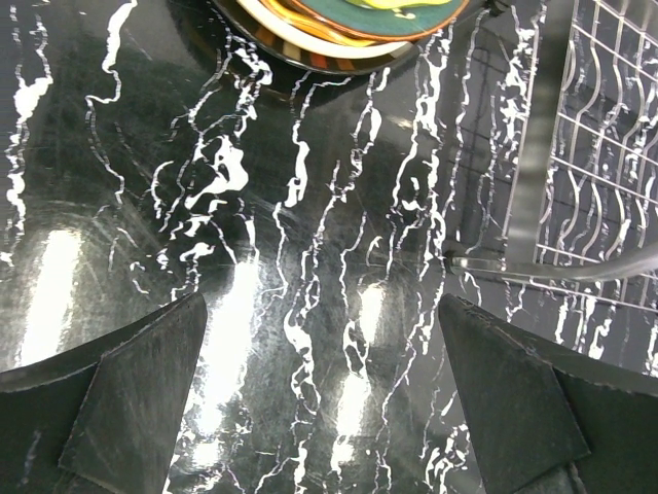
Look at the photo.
The z-distance from the camera to pixel 599,57 is 18.0 inches.
The z-distance from the camera to pixel 212,360 is 11.6 inches.
The z-distance from the camera to pixel 362,321 is 13.6 inches.
The z-distance from the camera to pixel 357,228 is 13.4 inches.
The z-distance from the camera to pixel 181,72 is 10.9 inches.
The z-distance from the camera to pixel 63,101 is 9.8 inches.
The distance separating pixel 63,101 and pixel 362,321 is roughly 10.5 inches.
